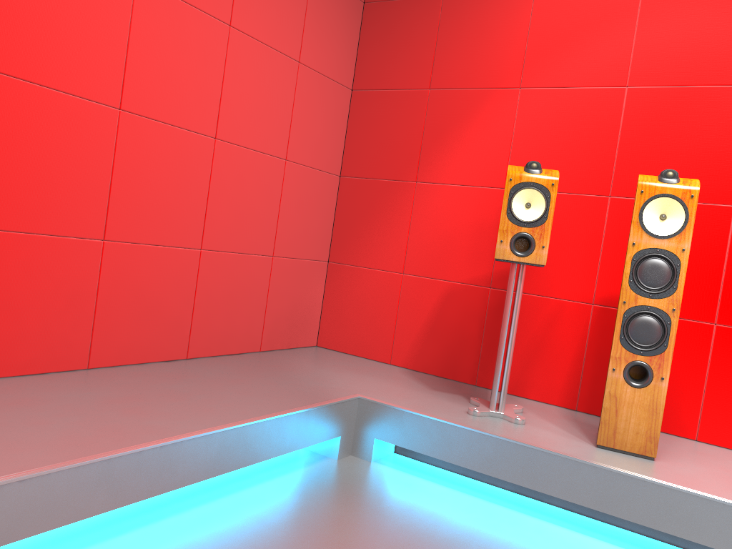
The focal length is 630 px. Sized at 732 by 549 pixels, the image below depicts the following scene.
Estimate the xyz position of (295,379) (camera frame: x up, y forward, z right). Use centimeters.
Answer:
(-46, 278, -31)

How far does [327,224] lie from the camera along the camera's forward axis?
11.9 feet

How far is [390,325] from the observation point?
11.4ft

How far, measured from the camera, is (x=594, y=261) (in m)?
2.92

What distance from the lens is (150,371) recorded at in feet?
8.37

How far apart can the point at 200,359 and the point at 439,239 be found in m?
1.35

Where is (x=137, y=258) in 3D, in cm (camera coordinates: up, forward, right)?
(7, 256, -92)

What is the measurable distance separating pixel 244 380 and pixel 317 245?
1.16 meters

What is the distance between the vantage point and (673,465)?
2251mm

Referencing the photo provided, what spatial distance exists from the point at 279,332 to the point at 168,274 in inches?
33.4

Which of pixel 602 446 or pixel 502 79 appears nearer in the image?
pixel 602 446

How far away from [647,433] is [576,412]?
2.06ft

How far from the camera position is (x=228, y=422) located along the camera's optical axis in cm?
203

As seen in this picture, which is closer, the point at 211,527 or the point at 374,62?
the point at 211,527

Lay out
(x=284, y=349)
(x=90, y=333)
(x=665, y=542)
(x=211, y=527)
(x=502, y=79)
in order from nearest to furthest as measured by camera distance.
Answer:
(x=211, y=527) < (x=665, y=542) < (x=90, y=333) < (x=502, y=79) < (x=284, y=349)

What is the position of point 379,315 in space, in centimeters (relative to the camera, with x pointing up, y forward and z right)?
(-23, 350, 8)

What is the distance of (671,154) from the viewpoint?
9.08 ft

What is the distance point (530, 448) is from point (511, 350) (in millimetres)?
467

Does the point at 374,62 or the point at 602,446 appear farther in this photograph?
the point at 374,62

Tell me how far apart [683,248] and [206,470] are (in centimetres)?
178

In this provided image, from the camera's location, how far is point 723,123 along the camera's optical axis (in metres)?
2.67

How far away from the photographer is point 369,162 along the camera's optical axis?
3.57 meters

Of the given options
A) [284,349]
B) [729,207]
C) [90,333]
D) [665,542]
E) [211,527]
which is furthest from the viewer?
[284,349]
